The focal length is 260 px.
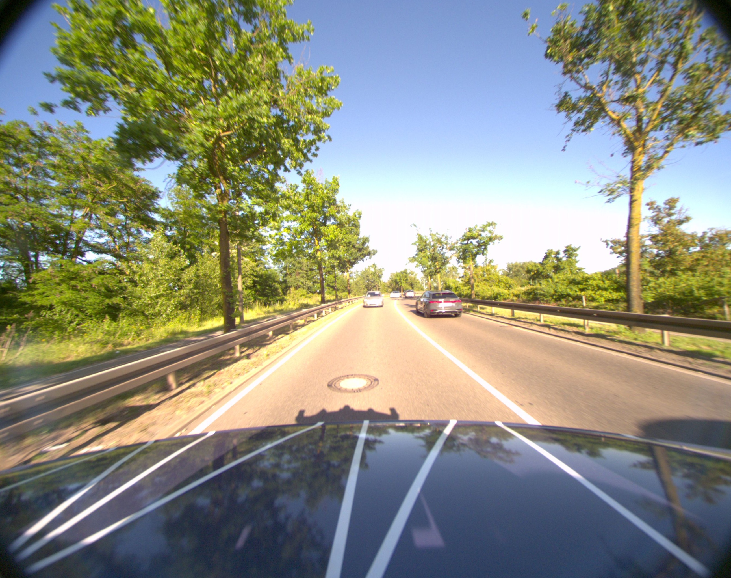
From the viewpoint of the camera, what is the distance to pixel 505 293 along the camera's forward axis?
2008cm

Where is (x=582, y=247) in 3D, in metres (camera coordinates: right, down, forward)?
(19.20, -3.70, 22.70)

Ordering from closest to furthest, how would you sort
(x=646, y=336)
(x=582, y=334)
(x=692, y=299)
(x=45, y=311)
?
1. (x=646, y=336)
2. (x=582, y=334)
3. (x=692, y=299)
4. (x=45, y=311)

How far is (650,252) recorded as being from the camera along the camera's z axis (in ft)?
39.2

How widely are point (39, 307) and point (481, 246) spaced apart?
25.1 m

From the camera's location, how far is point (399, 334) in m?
9.30

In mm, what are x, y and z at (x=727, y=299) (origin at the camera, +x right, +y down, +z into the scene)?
(10348, 292, 7299)

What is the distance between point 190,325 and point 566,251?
97.1ft

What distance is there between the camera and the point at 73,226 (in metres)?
13.5

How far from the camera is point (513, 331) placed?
909 cm

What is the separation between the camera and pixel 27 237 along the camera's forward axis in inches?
589

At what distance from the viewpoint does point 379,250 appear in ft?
105

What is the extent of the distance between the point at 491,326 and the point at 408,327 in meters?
3.30

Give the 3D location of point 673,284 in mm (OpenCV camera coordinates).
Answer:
(11039, -174, 9178)

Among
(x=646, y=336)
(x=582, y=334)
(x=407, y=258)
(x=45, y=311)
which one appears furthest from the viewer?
(x=407, y=258)

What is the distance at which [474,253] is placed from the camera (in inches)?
692

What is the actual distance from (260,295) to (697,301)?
96.4 ft

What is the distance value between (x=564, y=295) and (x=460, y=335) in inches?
376

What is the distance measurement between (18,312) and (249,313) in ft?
34.4

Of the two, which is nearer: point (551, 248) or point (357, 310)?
point (357, 310)

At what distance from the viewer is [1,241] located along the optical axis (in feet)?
47.9

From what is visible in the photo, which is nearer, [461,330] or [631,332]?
[631,332]
